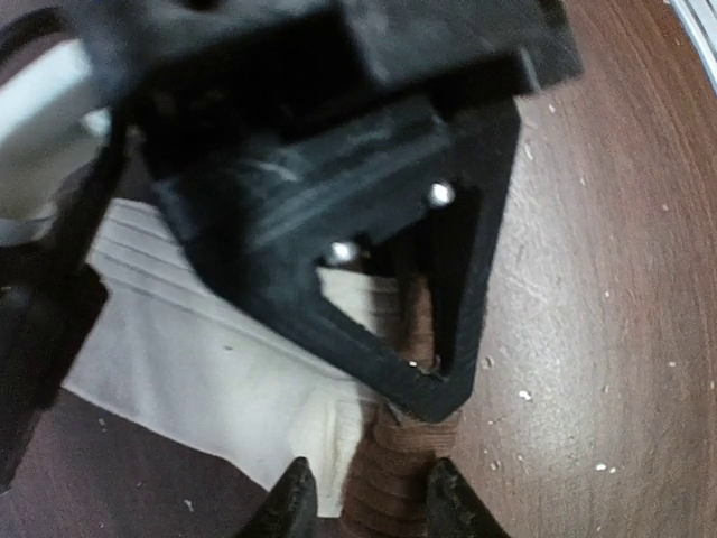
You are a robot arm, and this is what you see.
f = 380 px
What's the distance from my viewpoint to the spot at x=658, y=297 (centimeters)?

12.0 centimeters

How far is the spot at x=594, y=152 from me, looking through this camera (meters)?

0.123 meters

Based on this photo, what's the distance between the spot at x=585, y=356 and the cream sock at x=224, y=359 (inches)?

5.0 inches

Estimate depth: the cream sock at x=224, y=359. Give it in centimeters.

11.9 centimeters

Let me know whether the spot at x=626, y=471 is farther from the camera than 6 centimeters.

yes

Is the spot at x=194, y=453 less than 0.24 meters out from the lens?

yes

